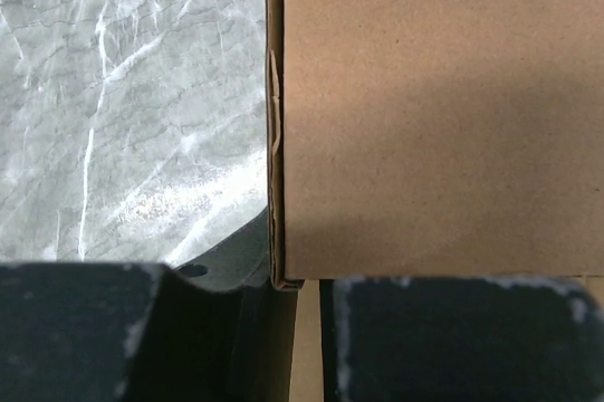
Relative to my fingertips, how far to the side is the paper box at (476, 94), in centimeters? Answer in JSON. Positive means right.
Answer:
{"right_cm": 3.1}
